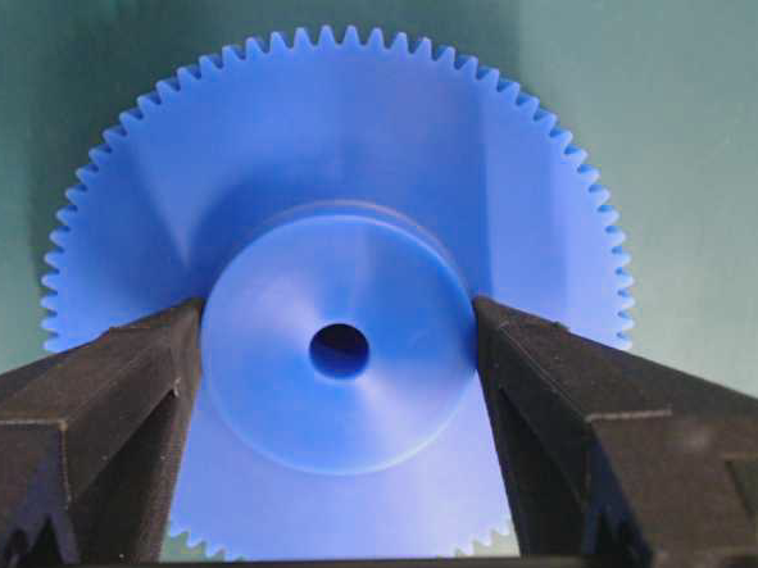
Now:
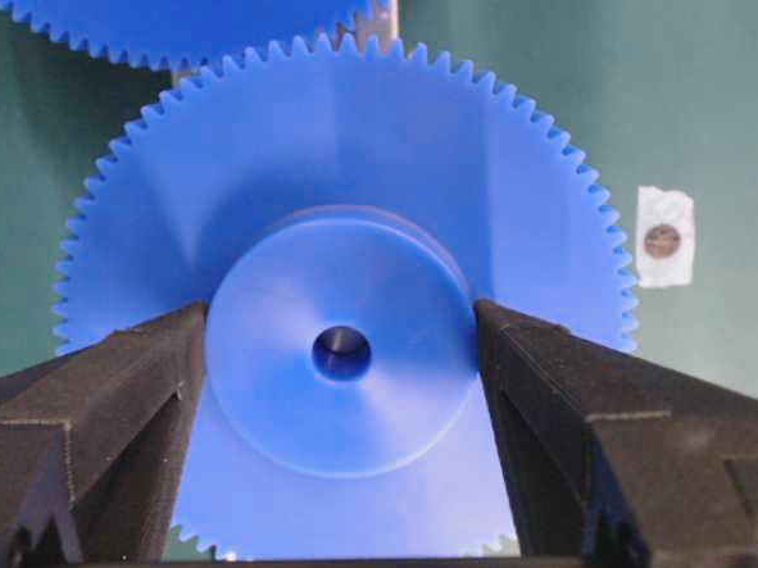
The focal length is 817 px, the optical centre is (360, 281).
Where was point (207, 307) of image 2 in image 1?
moved
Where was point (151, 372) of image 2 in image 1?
on the gripper
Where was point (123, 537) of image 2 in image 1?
on the gripper
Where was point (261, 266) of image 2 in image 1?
moved
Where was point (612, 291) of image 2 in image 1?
moved
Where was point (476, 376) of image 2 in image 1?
moved
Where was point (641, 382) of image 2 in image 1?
on the gripper
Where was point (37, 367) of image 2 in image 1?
on the gripper
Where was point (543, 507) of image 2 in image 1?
on the gripper
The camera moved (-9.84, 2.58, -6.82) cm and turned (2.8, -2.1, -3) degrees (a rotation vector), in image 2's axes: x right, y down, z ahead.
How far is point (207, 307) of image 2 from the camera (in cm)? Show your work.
Same point in image 1: it moved, so can't triangulate
Depth by eye ~ 16.3 cm
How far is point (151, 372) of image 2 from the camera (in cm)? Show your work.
Same point in image 1: it moves with the camera, so can't triangulate
Depth by eye ~ 13.0 cm
